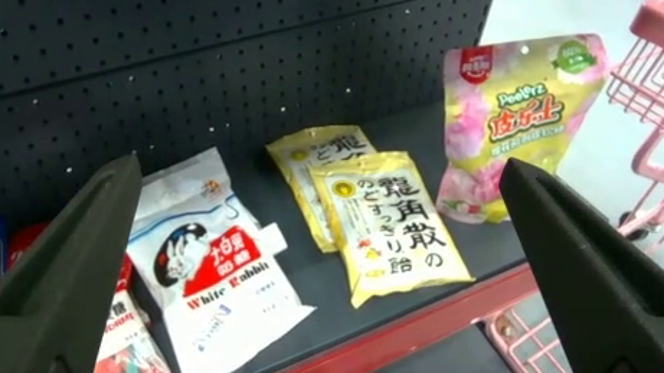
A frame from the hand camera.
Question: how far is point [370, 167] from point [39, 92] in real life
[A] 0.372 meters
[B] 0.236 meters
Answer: A

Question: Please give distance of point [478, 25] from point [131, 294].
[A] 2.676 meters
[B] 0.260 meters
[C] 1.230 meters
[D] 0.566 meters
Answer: D

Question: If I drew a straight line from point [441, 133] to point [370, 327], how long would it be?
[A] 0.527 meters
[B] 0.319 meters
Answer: B

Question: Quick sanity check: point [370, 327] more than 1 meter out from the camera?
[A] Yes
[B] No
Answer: B

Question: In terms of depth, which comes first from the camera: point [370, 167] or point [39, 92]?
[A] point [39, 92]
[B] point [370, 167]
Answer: A

